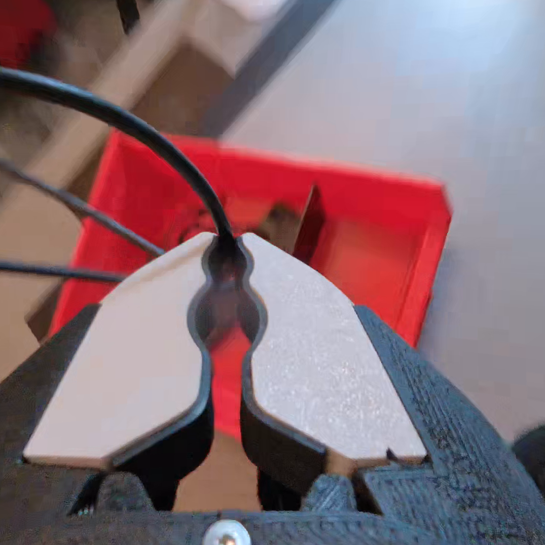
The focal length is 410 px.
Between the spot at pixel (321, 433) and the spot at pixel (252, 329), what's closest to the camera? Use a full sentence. Between the spot at pixel (321, 433) and the spot at pixel (252, 329), the one closer to the camera is the spot at pixel (321, 433).
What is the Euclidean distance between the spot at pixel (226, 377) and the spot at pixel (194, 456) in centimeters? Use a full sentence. The actual distance between the spot at pixel (226, 377) and the spot at pixel (194, 456) is close to 33.6 cm.
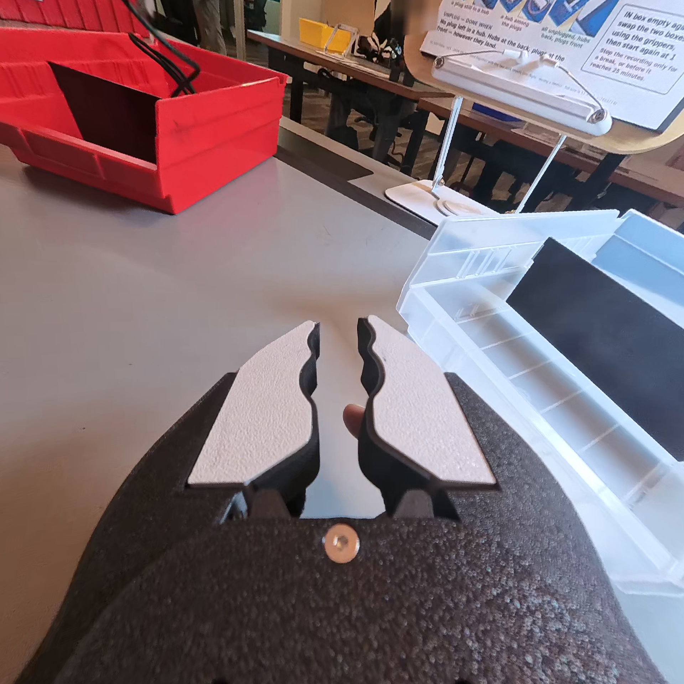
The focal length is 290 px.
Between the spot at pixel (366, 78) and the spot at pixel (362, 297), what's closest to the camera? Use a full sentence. Between the spot at pixel (366, 78) and the spot at pixel (362, 297), the one closer to the camera is the spot at pixel (362, 297).
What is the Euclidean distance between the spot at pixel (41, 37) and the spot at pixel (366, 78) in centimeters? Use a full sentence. The actual distance between the spot at pixel (41, 37) and the spot at pixel (366, 78) is close to 161.9 cm.
